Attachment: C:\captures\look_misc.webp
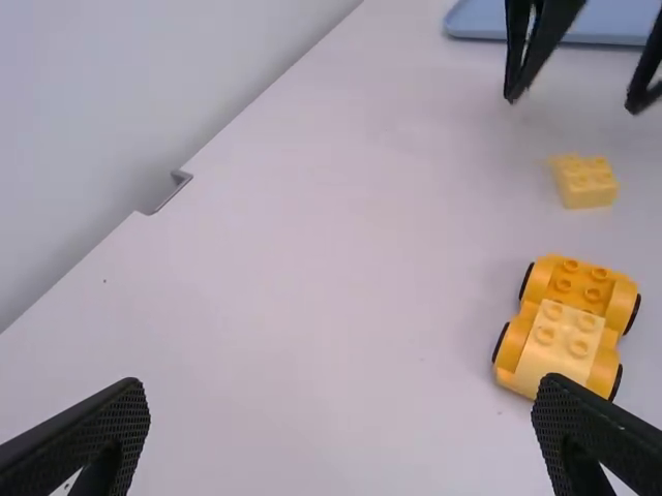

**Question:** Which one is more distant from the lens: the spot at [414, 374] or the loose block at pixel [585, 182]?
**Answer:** loose block at pixel [585, 182]

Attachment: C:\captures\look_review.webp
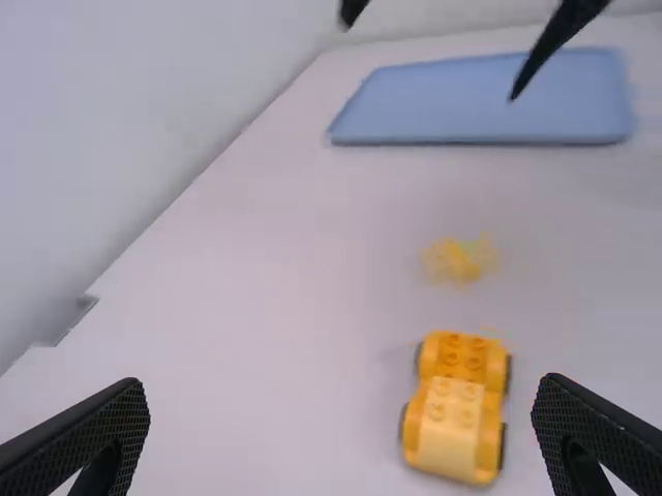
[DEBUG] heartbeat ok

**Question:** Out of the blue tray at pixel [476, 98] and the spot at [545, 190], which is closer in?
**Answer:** spot at [545, 190]

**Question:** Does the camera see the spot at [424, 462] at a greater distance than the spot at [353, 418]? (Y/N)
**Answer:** N

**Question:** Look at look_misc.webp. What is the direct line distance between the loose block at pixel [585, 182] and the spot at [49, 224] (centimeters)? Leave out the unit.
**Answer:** 48

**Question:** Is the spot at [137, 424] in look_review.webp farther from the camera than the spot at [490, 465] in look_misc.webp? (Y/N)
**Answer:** N

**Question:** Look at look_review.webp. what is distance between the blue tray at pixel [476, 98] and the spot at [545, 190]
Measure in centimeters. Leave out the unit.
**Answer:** 24

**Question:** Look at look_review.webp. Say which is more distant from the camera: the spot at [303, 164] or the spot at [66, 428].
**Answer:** spot at [303, 164]

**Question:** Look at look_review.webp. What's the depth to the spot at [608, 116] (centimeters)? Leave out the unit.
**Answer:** 47

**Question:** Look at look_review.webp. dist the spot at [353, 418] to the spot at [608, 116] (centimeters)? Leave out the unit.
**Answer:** 46

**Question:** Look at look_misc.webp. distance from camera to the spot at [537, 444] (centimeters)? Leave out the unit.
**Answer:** 22

